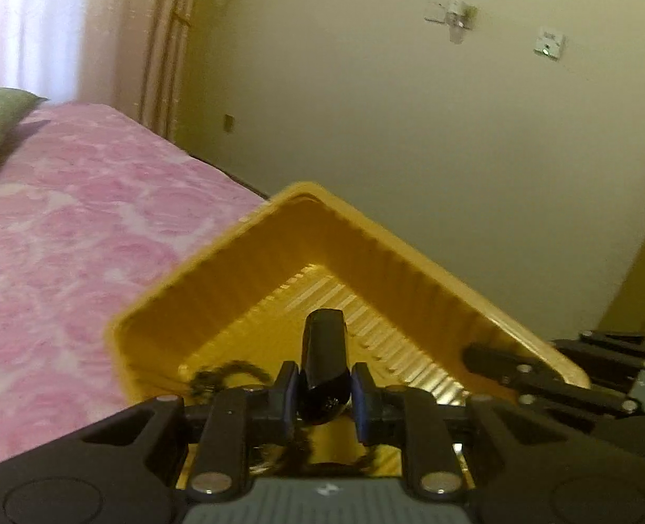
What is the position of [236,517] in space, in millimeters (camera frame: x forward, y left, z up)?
(50, 14, -39)

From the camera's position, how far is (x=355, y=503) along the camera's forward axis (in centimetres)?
5.5

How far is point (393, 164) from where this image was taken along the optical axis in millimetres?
1377

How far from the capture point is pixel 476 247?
1.254m

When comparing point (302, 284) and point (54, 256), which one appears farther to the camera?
point (54, 256)

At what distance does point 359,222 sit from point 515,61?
1072 millimetres

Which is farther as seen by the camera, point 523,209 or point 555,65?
point 523,209

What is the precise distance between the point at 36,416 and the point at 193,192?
1.391 feet

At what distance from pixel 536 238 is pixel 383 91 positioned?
28.99 inches

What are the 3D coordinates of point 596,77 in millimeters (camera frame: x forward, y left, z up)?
(824, -778, 534)

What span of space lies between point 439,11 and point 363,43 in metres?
0.327

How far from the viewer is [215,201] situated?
0.568 meters

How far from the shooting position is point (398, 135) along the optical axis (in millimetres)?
1328

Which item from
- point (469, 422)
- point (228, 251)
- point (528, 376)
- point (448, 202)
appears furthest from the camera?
point (448, 202)

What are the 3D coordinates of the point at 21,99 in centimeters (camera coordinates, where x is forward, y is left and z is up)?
(66.8, 72.0, 39.5)

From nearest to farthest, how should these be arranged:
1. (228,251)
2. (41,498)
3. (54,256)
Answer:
(41,498) < (228,251) < (54,256)

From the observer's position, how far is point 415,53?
46.59 inches

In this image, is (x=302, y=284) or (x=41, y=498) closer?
(x=41, y=498)

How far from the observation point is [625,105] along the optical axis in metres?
0.790

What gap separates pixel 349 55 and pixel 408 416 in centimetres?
151.6

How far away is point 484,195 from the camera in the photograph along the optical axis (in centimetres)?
118.8

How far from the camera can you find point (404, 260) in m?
0.244

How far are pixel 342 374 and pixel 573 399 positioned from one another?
10.5cm
